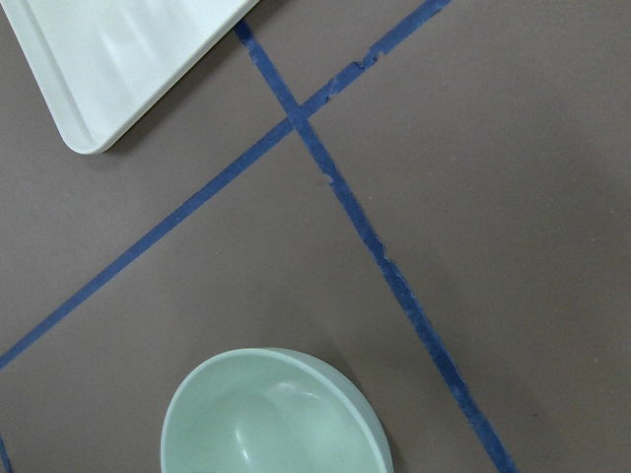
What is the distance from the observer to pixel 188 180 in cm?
32.0

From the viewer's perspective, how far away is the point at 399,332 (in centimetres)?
26.0

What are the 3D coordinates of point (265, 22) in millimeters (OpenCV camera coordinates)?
(-33, -137, 294)

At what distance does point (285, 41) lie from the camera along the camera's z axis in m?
0.288

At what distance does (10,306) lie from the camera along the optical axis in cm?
40.4

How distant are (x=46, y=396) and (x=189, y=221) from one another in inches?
8.39

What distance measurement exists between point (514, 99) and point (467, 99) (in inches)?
0.90

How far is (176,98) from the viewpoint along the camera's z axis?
1.063ft

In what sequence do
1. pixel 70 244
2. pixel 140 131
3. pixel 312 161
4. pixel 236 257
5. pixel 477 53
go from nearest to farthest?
1. pixel 477 53
2. pixel 312 161
3. pixel 236 257
4. pixel 140 131
5. pixel 70 244

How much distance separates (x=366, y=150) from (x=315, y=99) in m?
0.047

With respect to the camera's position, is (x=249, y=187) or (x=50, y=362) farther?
(x=50, y=362)

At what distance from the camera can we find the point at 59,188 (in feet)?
1.231

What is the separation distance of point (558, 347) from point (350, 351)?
0.365ft

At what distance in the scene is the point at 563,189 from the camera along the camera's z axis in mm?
226

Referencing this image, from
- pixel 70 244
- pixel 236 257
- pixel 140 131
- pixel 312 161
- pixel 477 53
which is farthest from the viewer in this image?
pixel 70 244

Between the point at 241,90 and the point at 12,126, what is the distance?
238mm

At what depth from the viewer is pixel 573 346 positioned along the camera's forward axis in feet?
0.738

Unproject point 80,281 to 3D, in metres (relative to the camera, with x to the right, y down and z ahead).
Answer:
(-0.190, 0.037, 0.367)

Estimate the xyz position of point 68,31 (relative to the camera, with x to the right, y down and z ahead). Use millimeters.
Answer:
(-200, -164, 366)

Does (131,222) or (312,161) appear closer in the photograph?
(312,161)

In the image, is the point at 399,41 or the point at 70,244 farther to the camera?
the point at 70,244

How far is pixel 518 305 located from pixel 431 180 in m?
0.080

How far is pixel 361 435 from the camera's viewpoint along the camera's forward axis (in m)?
0.258
